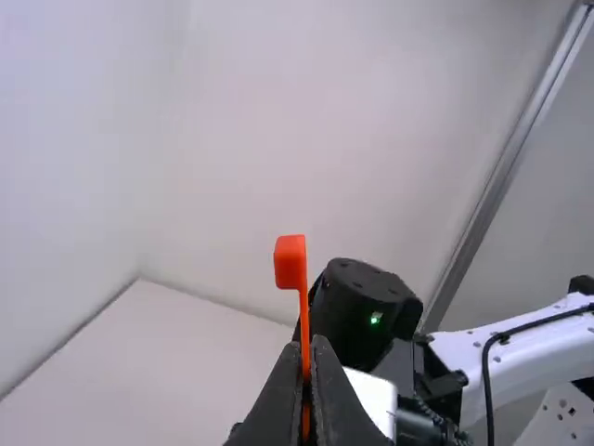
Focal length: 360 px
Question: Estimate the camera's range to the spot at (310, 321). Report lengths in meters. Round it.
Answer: 0.25 m.

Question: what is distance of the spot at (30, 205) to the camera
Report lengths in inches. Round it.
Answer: 21 in.

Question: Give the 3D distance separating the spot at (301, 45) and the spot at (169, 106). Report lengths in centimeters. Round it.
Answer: 34 cm.

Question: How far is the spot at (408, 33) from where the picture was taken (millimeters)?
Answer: 793 mm.

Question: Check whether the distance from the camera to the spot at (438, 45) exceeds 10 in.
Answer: Yes.

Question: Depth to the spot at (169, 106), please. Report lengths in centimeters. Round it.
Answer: 87 cm.

